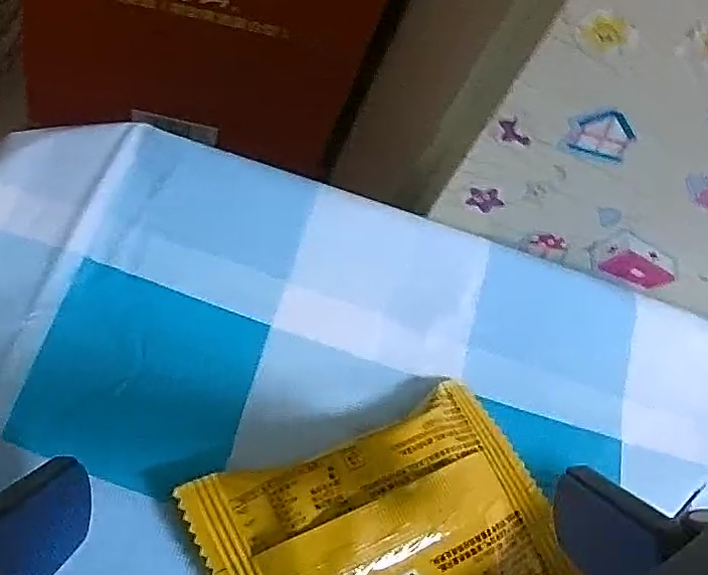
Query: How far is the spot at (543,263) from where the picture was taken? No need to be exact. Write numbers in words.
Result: twenty-three centimetres
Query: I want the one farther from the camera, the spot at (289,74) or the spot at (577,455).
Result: the spot at (289,74)
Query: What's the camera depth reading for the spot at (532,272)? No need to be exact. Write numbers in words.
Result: twenty-three centimetres
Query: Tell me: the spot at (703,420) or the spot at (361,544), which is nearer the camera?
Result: the spot at (361,544)
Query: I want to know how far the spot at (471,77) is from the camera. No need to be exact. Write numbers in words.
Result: twenty centimetres
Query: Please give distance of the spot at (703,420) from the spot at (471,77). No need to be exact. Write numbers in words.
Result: thirteen centimetres
